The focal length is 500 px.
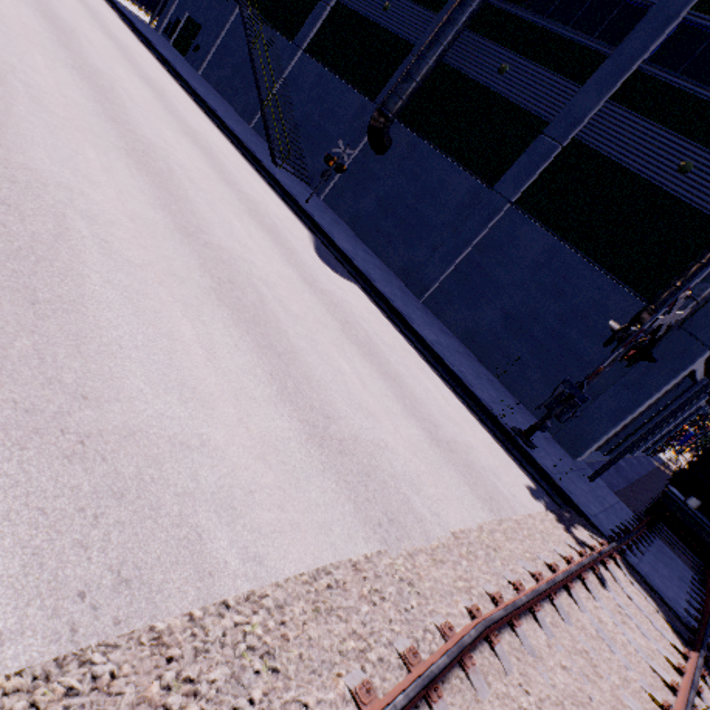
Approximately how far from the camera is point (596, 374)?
42.5 feet

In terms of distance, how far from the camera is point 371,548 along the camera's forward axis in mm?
5728

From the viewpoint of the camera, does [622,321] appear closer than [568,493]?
No

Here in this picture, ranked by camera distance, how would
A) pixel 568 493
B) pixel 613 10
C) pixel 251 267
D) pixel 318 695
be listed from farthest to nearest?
pixel 613 10 > pixel 568 493 > pixel 251 267 > pixel 318 695

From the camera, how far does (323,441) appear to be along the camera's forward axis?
6811 millimetres

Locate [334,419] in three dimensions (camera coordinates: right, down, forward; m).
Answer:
(-0.34, 0.97, 7.54)

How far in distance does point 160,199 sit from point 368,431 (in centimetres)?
621

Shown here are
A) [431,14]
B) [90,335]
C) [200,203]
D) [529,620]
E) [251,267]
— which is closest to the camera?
[90,335]

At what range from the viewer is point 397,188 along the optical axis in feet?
71.7

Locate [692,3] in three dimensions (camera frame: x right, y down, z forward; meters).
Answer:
(10.75, -11.30, 16.47)

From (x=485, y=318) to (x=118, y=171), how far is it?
13.6 meters

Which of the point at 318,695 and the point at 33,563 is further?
the point at 318,695

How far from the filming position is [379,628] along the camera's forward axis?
4.67 metres

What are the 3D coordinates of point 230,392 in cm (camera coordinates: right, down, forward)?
(-157, 47, 610)

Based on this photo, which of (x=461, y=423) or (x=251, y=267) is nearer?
(x=251, y=267)

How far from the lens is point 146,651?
3106mm

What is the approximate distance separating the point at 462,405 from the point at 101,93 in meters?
12.8

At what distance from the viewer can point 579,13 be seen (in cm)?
1863

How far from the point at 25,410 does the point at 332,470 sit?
11.9 ft

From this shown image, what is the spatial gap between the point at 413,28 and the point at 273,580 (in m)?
25.2

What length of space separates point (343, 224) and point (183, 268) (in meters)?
15.7

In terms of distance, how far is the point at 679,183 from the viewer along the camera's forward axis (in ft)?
52.7

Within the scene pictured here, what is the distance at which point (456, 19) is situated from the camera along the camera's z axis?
19.7 metres
